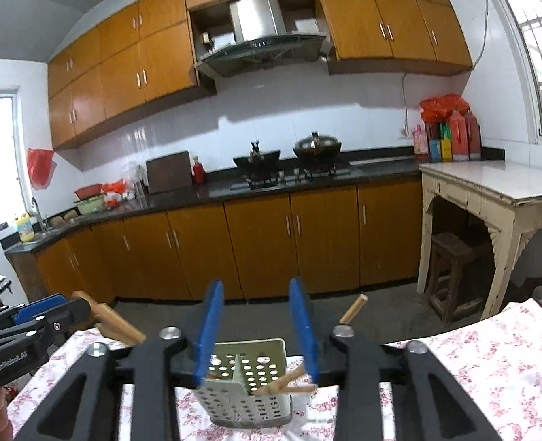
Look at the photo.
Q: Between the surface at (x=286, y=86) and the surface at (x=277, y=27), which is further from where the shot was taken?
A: the surface at (x=286, y=86)
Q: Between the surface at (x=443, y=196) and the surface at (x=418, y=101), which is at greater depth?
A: the surface at (x=418, y=101)
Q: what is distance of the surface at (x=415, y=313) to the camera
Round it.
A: 4 feet
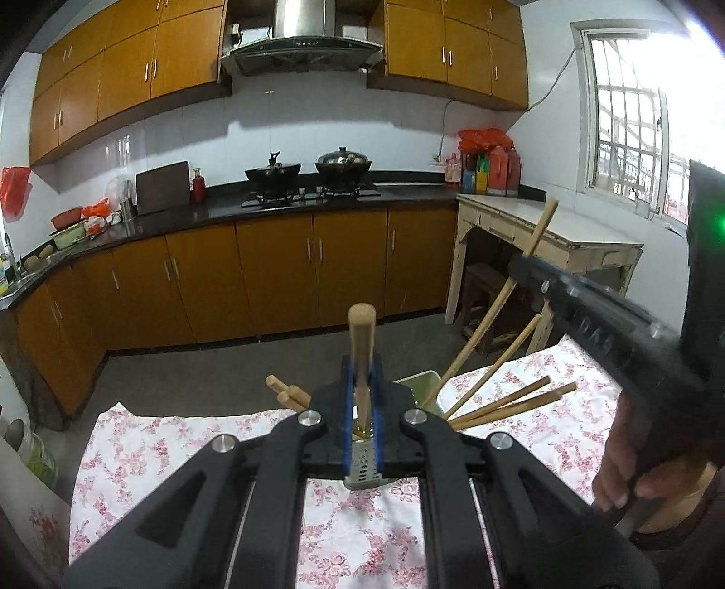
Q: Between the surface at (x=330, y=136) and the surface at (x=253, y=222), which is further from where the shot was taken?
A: the surface at (x=330, y=136)
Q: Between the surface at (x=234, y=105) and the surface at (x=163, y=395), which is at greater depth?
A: the surface at (x=234, y=105)
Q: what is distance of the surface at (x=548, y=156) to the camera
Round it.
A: 5 feet
